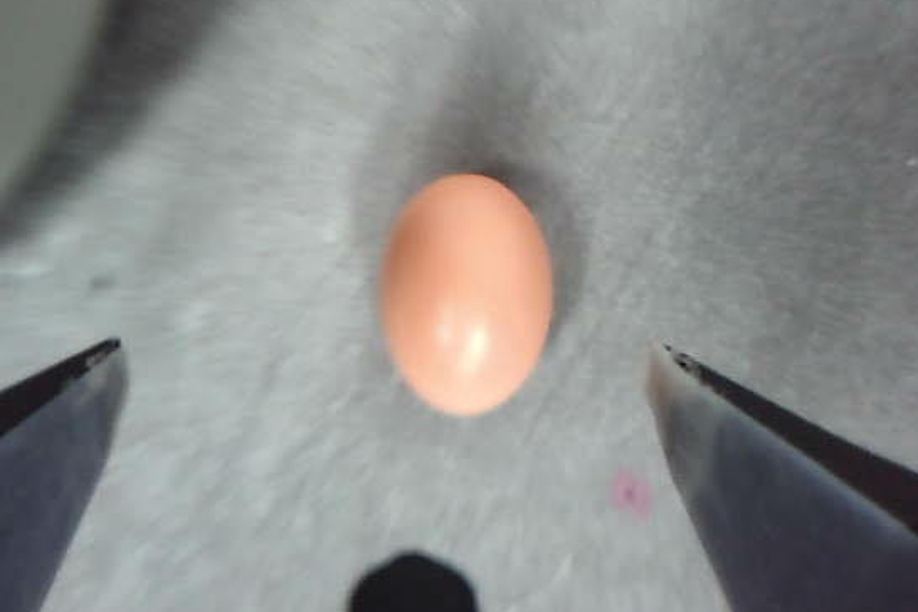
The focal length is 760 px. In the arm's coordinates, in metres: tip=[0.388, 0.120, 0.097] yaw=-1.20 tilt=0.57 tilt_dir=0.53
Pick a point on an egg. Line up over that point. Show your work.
Egg: at (466, 291)
Going straight down, the gripper lands at: (421, 360)
Error right in the picture: about 0.012 m
Error up in the picture: about 0.016 m
Picture right, in the arm's axes = (cos(yaw), sin(yaw)) = (cos(-1.20), sin(-1.20)) = (0.362, -0.932)
Picture up, in the arm's axes = (-sin(yaw), cos(yaw)) = (0.932, 0.362)
Move = error right * picture right + error up * picture up = 0.012 * (0.362, -0.932) + 0.016 * (0.932, 0.362) = (0.019, -0.005) m
New position = tip + move = (0.388, 0.120) + (0.019, -0.005) = (0.407, 0.115) m
Length of the move = sqrt(0.019^2 + (-0.005)^2) = 0.01965 m
Lined up before moving (within 0.02 m)? 0.01965 < 0.02, so yes
